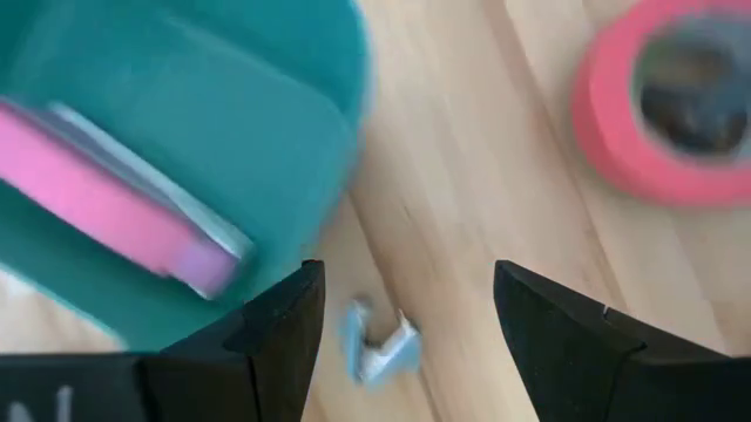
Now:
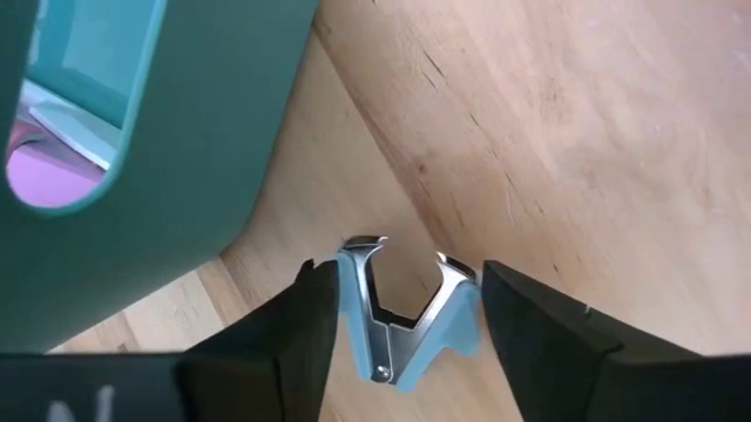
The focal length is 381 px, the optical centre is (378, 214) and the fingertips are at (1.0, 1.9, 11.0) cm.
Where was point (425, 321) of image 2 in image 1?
[387, 348]
